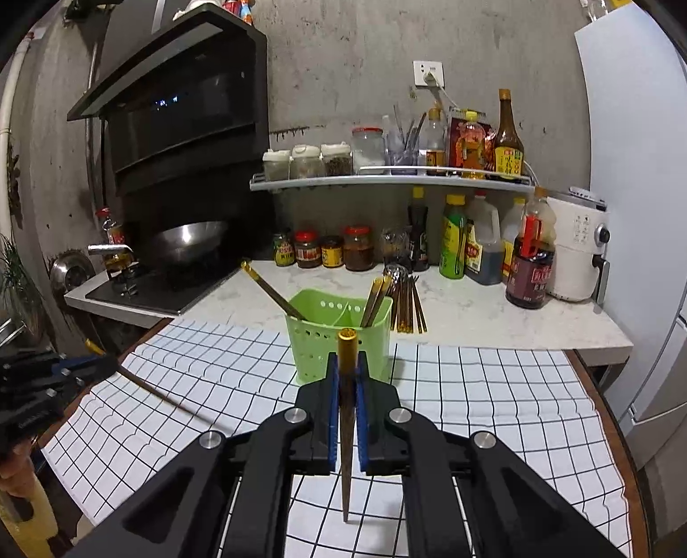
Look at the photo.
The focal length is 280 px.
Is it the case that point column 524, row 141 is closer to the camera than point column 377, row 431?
no
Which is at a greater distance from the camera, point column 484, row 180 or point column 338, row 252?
point column 338, row 252
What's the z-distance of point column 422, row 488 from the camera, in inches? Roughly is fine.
2 inches
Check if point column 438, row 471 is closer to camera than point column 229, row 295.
yes
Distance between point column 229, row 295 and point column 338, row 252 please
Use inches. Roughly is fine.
14 inches
